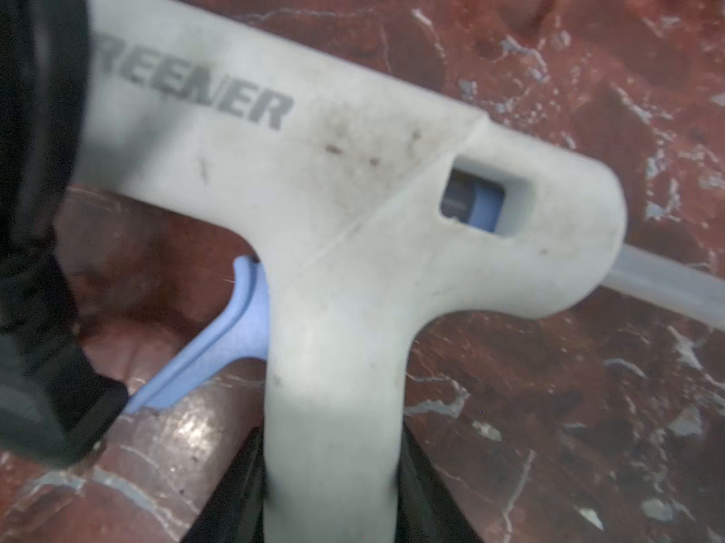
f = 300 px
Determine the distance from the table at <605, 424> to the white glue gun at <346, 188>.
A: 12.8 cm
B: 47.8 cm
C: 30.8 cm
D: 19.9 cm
A

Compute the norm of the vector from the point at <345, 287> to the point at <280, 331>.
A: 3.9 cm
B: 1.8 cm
B

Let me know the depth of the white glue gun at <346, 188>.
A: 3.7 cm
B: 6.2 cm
B

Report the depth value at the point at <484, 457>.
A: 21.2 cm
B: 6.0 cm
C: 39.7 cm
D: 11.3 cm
D

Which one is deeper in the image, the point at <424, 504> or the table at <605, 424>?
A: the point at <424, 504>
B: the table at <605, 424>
B

